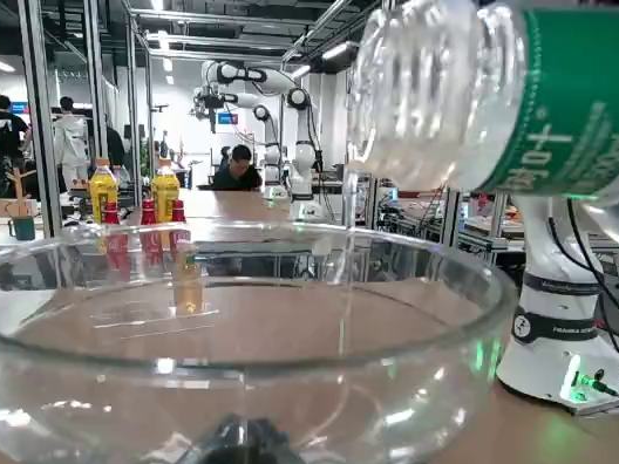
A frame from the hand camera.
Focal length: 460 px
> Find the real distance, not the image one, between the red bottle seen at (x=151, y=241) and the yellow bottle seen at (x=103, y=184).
about 89.9 cm
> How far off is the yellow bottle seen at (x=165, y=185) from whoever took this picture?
about 103.5 cm
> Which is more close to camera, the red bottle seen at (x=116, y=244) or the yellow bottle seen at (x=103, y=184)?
the red bottle
